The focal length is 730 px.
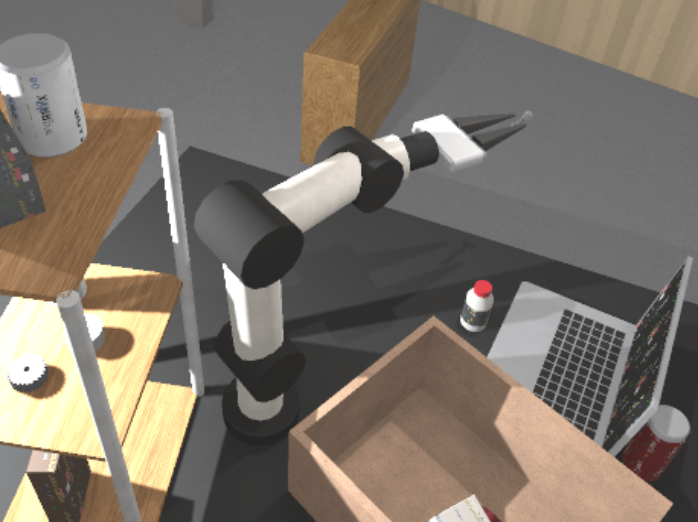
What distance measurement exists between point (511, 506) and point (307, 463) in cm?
33.6

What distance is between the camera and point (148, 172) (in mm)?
2667

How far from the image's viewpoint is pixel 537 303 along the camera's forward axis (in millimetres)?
1410

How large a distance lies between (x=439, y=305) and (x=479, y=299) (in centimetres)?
10.9

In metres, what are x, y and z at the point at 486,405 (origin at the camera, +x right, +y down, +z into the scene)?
(0.210, 0.220, 1.160)

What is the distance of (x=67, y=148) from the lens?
75.2cm

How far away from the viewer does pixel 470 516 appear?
100.6cm

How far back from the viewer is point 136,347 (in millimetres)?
941

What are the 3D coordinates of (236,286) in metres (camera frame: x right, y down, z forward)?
(-0.143, 0.033, 0.936)

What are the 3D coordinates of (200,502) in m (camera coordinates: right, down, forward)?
(-0.221, 0.358, 1.114)

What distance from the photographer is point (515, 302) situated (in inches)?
55.47

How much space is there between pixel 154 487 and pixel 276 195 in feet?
1.64

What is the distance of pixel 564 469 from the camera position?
109.8 centimetres

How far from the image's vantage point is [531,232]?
2593 mm

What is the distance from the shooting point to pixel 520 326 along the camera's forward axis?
4.496 ft
